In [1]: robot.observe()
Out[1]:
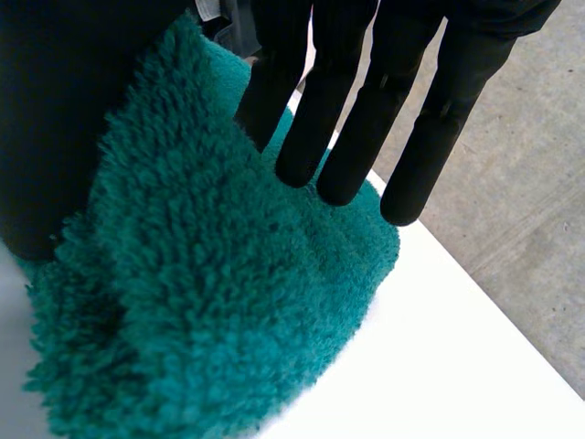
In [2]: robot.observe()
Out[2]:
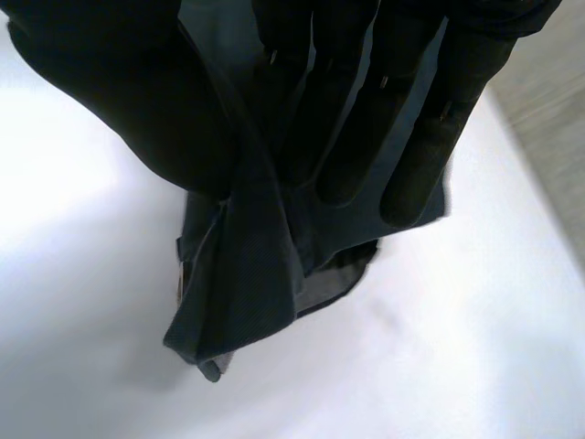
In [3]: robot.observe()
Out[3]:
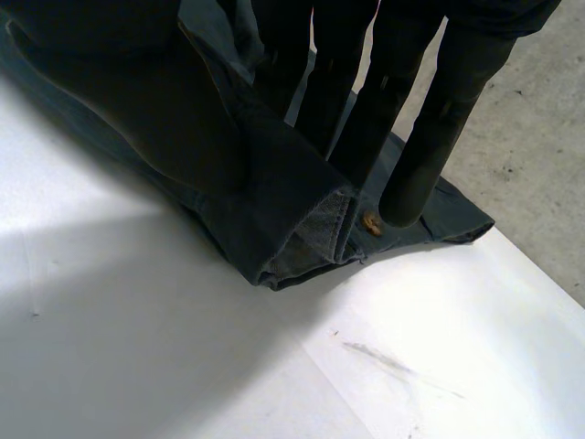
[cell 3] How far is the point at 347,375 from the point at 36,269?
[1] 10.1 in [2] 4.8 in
2
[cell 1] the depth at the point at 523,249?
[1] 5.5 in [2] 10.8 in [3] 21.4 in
3
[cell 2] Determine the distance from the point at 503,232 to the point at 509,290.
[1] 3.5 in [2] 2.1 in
1
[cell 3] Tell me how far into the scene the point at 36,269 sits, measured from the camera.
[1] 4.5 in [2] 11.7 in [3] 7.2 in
1
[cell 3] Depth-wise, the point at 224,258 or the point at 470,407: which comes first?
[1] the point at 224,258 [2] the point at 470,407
1
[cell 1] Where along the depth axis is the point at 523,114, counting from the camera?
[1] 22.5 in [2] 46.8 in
1
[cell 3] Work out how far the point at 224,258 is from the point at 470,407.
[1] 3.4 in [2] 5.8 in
2
